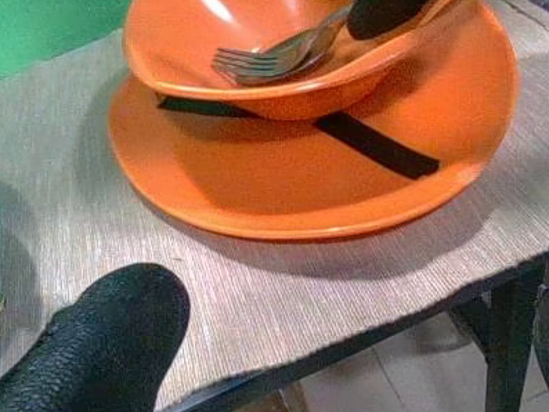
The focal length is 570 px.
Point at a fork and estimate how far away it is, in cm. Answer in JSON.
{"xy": [252, 68], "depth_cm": 31.8}
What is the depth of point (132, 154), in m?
0.293
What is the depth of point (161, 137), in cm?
30.4
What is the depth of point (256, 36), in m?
0.339
